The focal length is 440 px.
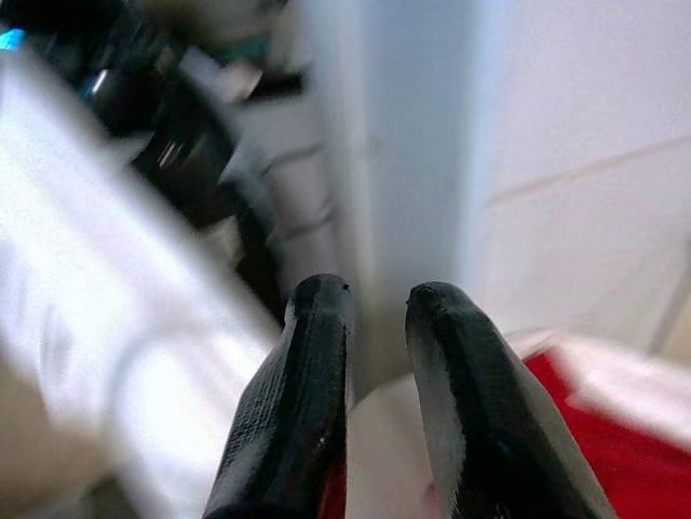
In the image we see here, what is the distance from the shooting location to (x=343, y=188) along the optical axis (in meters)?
0.37

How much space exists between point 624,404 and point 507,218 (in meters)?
0.17

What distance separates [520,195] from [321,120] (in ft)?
0.63

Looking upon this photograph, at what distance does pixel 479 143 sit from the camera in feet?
0.71

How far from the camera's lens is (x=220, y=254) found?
0.39 metres

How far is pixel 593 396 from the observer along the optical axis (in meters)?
0.30

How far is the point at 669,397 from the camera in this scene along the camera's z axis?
299 mm

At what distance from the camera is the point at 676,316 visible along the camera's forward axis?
35.9cm

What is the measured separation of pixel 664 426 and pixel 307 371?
0.33 metres

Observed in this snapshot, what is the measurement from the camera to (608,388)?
307 mm

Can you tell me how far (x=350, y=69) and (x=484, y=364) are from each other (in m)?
0.28

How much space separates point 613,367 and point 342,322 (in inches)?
12.36

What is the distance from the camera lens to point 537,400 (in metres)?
0.06

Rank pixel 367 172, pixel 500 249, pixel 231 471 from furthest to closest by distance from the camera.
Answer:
pixel 367 172 → pixel 500 249 → pixel 231 471

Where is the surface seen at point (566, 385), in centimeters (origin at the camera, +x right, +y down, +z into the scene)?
(15.7, 9.3, 30.9)

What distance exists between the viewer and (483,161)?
0.22 metres

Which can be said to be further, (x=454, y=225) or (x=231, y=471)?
(x=454, y=225)

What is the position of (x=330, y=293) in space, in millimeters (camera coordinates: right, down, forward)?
(-3, 8, 89)

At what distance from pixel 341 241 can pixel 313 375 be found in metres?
0.34

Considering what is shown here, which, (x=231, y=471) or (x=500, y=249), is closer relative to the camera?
(x=231, y=471)

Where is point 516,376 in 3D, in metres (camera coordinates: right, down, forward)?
(0.026, 0.018, 0.066)

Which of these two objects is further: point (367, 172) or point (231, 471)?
point (367, 172)

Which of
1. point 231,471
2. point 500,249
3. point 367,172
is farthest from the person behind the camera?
point 367,172
